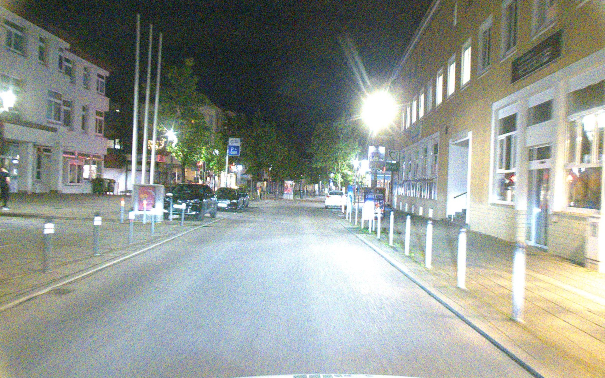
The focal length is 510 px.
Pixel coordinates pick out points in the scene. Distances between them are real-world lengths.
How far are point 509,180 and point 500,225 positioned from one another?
5.56 feet

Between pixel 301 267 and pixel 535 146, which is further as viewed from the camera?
pixel 535 146

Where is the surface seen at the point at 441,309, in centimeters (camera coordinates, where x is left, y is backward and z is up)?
(-175, -664, -154)

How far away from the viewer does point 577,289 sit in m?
8.05

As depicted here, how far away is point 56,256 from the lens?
9962 millimetres

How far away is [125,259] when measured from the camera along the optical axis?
10227mm

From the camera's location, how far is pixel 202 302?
6.70 meters

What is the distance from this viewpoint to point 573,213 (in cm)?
1190

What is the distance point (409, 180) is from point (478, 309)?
29.6m

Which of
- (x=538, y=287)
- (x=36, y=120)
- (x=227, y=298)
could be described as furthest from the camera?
(x=36, y=120)

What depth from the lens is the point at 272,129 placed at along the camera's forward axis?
2318 inches

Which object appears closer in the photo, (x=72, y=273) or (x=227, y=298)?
(x=227, y=298)

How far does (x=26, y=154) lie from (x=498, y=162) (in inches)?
1226

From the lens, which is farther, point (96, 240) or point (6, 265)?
point (96, 240)

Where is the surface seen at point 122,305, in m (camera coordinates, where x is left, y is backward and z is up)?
(2.33, -6.40, -1.43)

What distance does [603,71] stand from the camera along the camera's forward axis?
11006 mm

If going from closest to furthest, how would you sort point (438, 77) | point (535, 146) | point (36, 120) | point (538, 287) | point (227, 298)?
point (227, 298) < point (538, 287) < point (535, 146) < point (438, 77) < point (36, 120)

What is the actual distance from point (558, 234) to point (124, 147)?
4995cm

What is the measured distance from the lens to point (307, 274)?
9073 millimetres

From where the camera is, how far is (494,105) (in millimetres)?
17850

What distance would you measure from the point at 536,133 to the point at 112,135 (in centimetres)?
5294

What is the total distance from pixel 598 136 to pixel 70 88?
3817 cm

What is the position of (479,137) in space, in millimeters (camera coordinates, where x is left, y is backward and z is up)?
(-6605, -19591, 1786)
